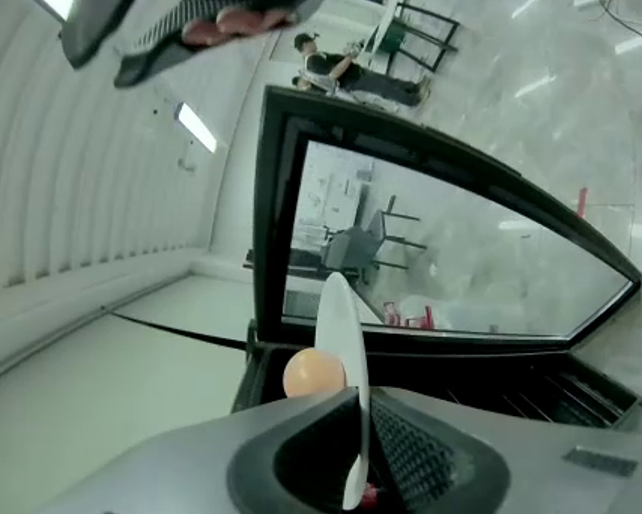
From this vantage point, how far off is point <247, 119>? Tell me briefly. 4.01 meters, roughly.
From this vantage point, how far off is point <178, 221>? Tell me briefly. 3.34 meters, roughly.
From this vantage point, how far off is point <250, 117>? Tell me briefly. 4.00 meters, roughly.
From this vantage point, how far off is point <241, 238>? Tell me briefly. 4.24 meters, roughly.
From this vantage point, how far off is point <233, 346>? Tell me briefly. 1.67 meters, roughly.
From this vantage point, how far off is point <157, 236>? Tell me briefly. 2.85 meters, roughly.
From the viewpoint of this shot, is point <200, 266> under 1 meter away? no
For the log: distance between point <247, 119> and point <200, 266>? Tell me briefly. roughly 2.80 meters
